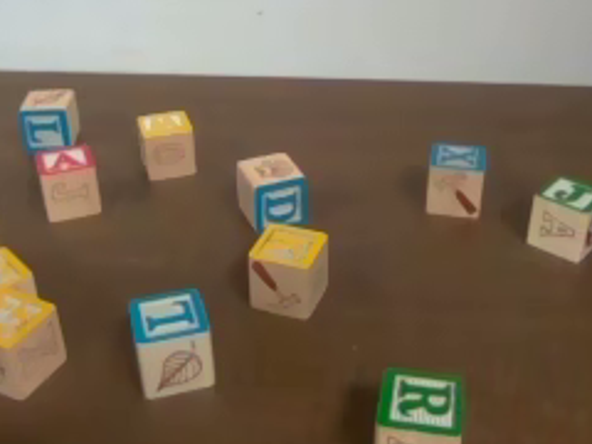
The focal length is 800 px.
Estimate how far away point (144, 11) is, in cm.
62.8
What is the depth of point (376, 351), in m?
0.36
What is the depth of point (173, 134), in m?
0.49
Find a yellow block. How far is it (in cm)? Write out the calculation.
Pixel: (289, 245)
Opposite edges: (257, 240), (323, 251)
Apparent span = √((323 − 257)² + (251 − 240)²) = 67 px
Physical span ≈ 3.2 cm
Depth = focal length × physical span / apparent span = 800 × 3.2 / 67 = 38.2 cm
